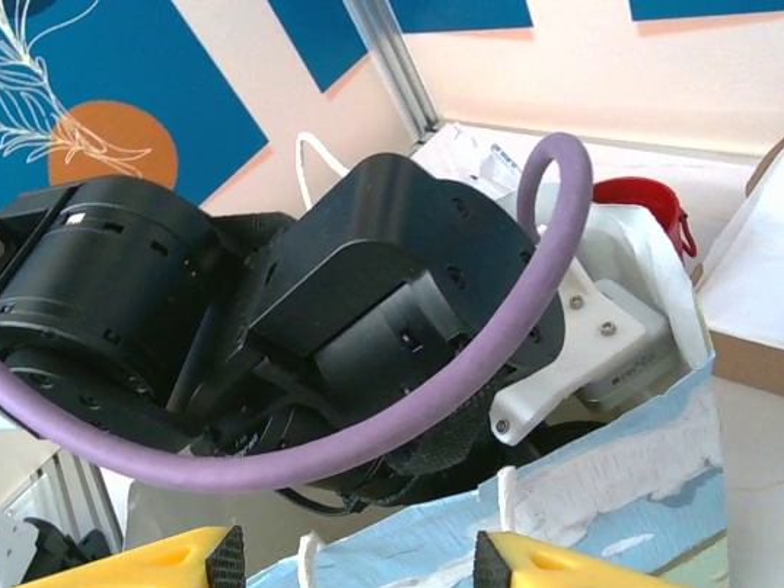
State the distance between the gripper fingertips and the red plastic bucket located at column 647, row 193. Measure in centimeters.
42.9

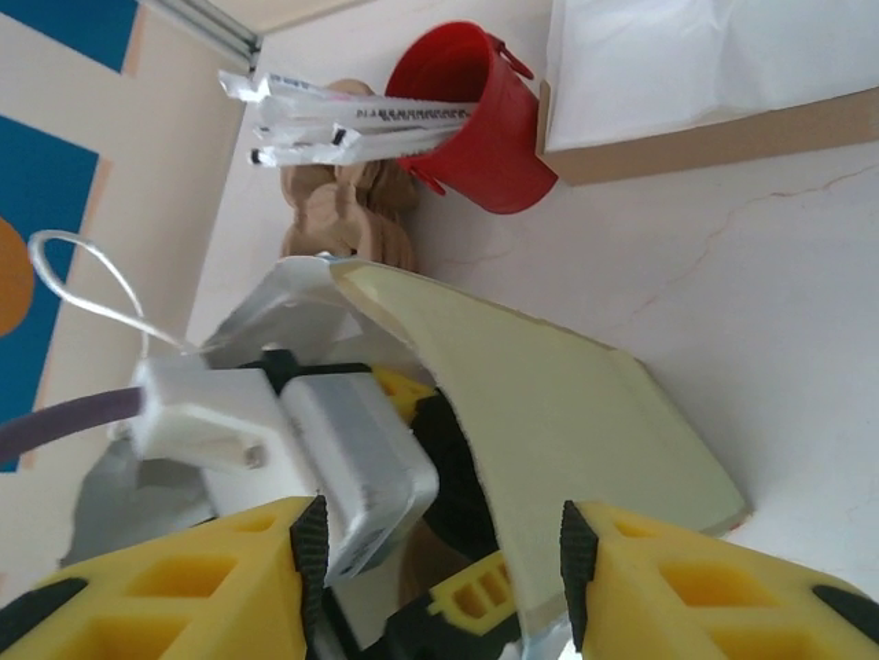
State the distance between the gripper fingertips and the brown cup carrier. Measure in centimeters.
37.0

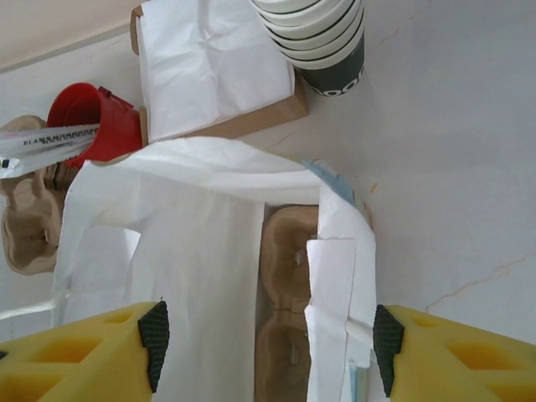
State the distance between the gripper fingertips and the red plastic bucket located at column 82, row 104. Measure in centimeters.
43.9

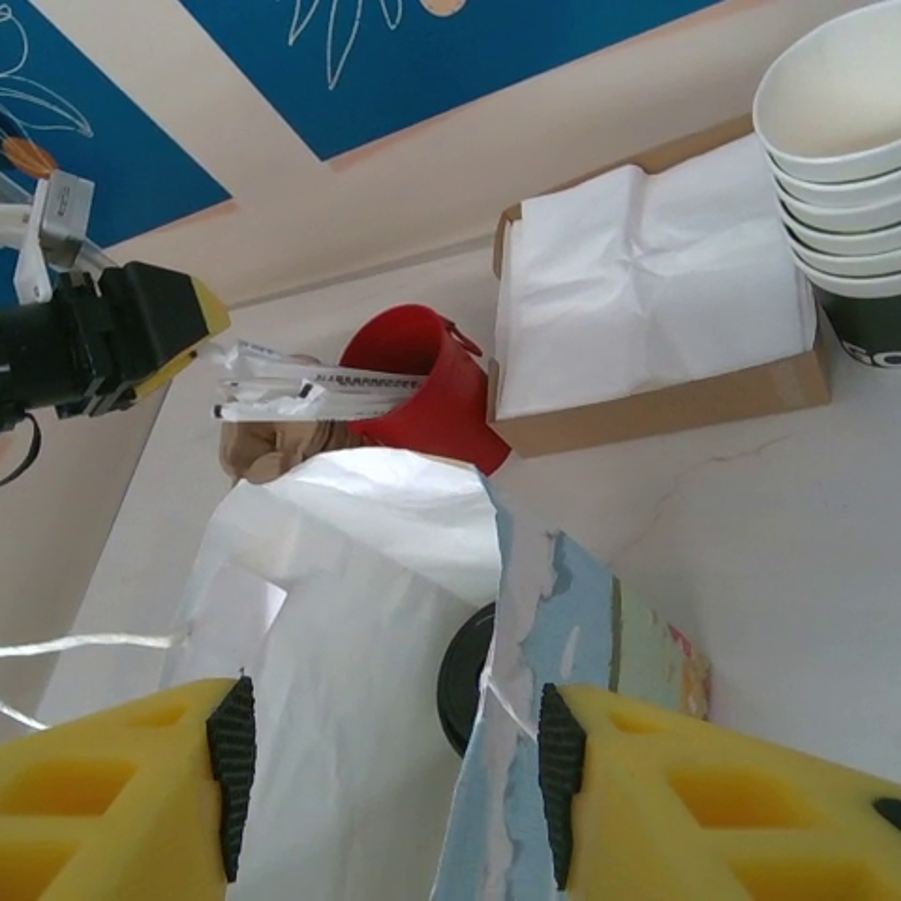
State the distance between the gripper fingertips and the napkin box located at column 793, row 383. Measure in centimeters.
41.6

